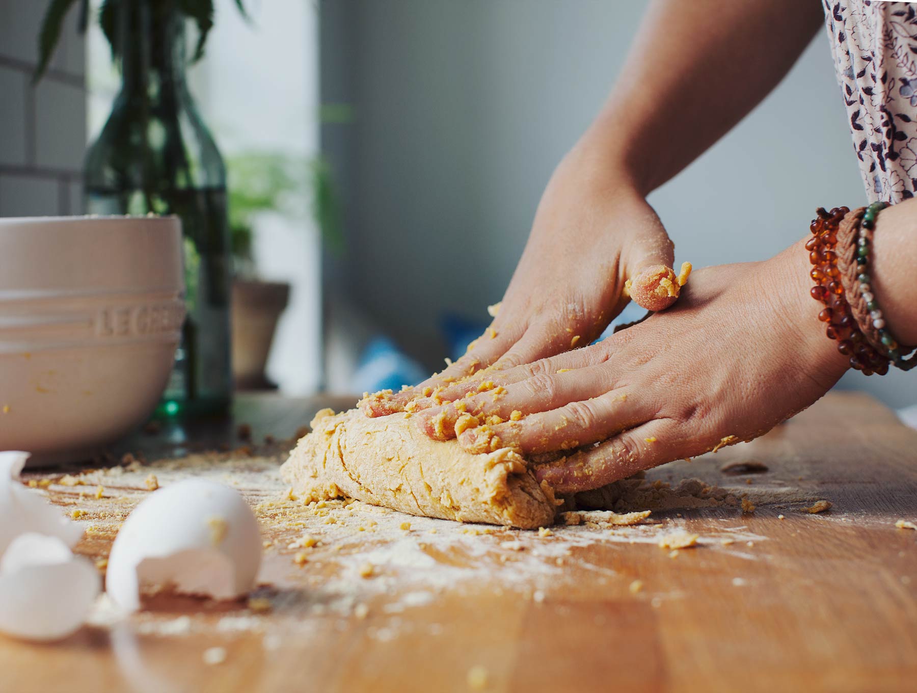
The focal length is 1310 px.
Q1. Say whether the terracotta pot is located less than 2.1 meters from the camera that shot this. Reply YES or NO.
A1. YES.

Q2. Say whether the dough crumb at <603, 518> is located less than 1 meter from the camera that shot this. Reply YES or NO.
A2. YES.

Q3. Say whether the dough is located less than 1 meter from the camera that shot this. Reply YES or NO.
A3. YES.

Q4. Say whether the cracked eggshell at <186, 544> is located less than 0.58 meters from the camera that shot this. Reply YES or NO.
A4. YES.

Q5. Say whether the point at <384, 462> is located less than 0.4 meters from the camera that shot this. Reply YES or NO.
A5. NO.

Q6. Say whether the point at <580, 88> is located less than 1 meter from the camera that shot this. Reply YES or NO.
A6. NO.

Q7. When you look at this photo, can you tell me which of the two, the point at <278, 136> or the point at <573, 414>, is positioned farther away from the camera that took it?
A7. point at <278, 136>

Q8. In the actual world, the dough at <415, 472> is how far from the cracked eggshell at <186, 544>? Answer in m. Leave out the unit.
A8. 0.147

